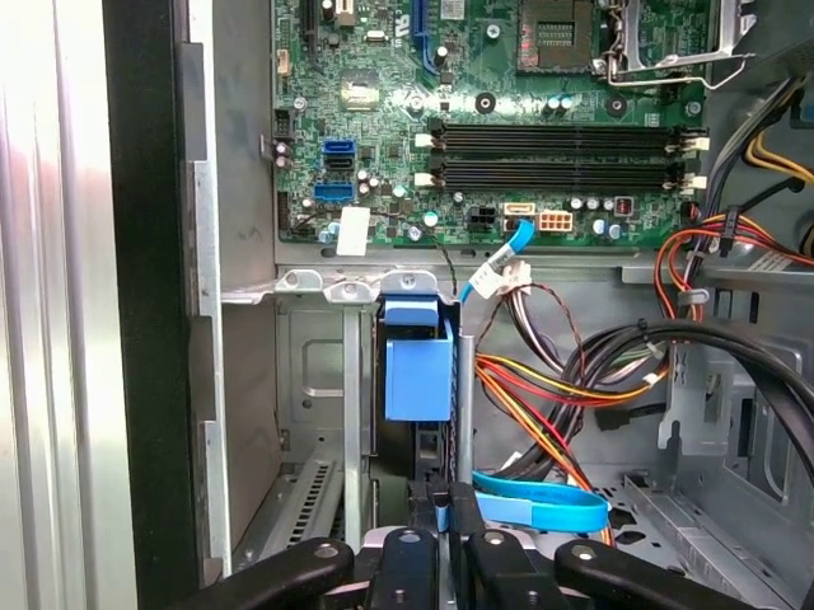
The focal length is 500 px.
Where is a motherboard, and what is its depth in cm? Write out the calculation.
Pixel: (462, 120)
Edges: (273, 122), (701, 124)
Size in the image = sqrt((701 - 273)^2 + (124 - 122)^2) = 428 px
Real size ≈ 24.2 cm
Distance = focal length * real size / size in the image = 500 * 24.2 / 428 = 28.3 cm
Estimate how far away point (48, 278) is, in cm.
31.6
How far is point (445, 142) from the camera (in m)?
0.28
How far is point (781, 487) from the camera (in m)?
0.28
